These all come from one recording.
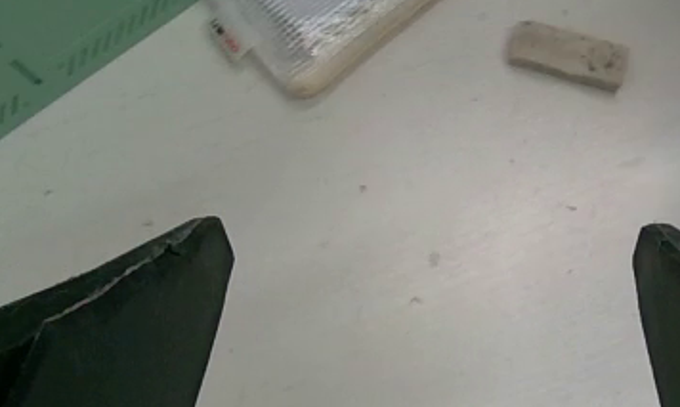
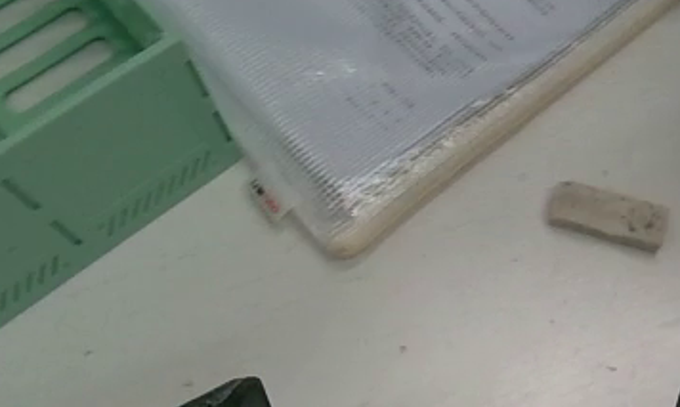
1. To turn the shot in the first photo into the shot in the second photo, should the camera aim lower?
No.
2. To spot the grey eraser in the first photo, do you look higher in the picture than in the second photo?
Yes.
